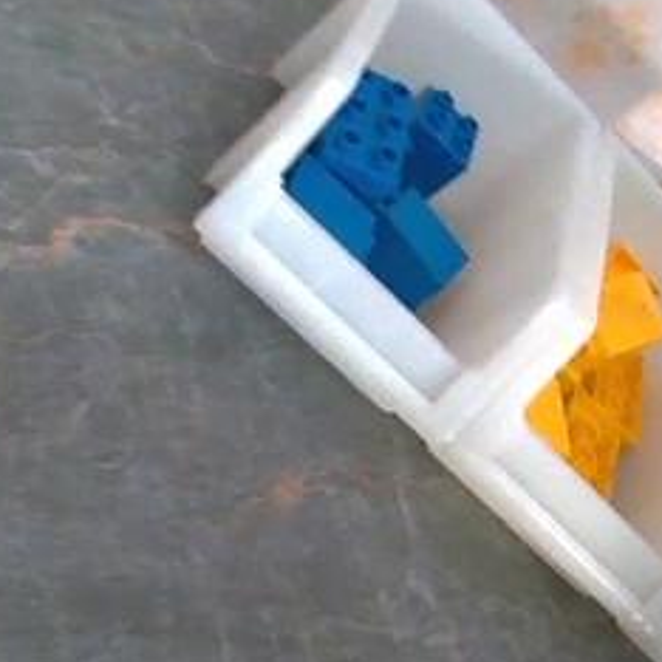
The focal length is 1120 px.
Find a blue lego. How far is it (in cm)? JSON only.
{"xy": [420, 256], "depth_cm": 43.0}
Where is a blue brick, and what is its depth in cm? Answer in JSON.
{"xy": [312, 185], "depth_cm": 40.5}
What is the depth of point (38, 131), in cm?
37.9
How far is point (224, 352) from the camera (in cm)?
39.1
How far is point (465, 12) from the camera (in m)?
0.46
